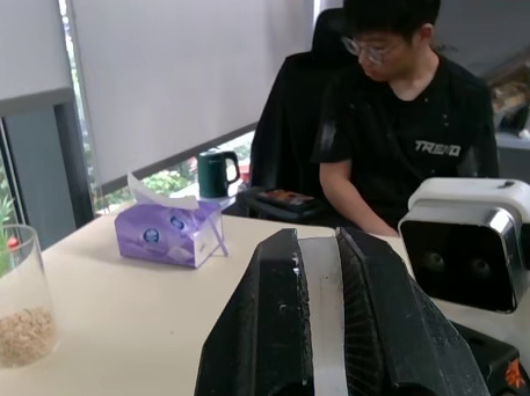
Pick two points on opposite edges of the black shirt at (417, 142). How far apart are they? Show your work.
Physical size ≈ 41.8 cm
Edge pixels: (314, 153), (493, 134)
Size in the image = sqrt((493 - 314)^2 + (153 - 134)^2) = 180 px
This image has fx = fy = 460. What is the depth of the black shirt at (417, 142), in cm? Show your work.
Distance = focal length * physical size / size in the image = 460 * 41.8 / 180 = 106.8 cm
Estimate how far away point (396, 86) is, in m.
1.054
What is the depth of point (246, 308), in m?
0.072
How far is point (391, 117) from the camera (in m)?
1.067
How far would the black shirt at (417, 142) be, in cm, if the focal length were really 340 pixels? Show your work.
Distance = focal length * physical size / size in the image = 340 * 41.8 / 180 = 79.0 cm
